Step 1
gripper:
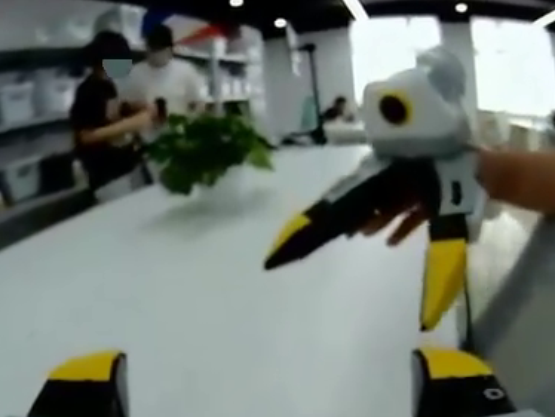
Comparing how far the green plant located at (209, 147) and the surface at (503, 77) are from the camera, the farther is the surface at (503, 77).
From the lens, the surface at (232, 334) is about 0.394 m away.
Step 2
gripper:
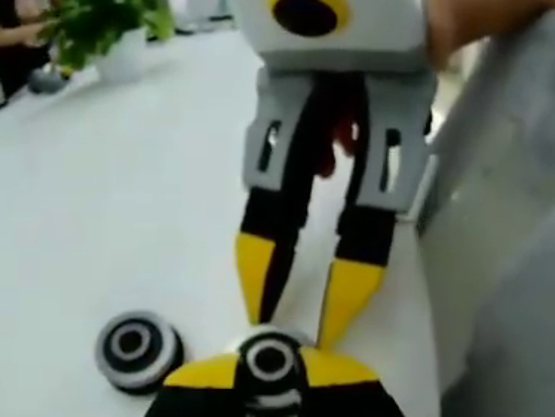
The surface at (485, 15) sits 0.154 m from the camera.
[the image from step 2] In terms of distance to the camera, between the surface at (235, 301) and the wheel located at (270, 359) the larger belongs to the surface at (235, 301).
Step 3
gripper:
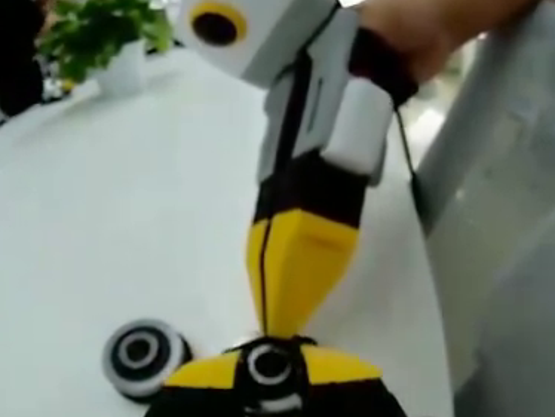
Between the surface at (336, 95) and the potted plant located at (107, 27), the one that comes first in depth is the surface at (336, 95).
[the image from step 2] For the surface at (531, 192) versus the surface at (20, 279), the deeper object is the surface at (20, 279).
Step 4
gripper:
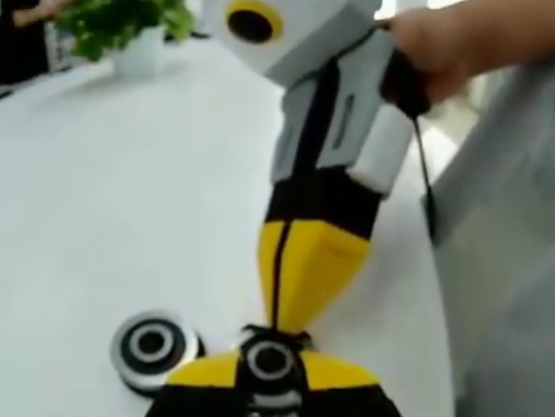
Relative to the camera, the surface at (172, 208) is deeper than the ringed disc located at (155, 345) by 0.118 m.
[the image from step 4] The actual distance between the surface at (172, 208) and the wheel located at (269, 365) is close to 0.159 m.
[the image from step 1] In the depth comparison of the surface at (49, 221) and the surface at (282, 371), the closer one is the surface at (282, 371).
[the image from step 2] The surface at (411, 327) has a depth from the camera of 0.151 m.
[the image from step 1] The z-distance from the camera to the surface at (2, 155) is 1.738 m.
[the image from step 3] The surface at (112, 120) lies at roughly 0.512 m from the camera.
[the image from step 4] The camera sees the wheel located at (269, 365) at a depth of 0.121 m.
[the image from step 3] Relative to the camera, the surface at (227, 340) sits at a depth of 0.151 m.
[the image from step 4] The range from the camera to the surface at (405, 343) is 0.149 m.
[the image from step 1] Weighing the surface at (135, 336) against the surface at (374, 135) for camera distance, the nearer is the surface at (374, 135).
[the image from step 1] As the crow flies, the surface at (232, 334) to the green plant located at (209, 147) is 0.542 m.
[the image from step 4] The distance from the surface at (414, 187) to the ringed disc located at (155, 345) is 0.256 m.
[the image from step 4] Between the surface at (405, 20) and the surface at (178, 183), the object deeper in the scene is the surface at (178, 183).
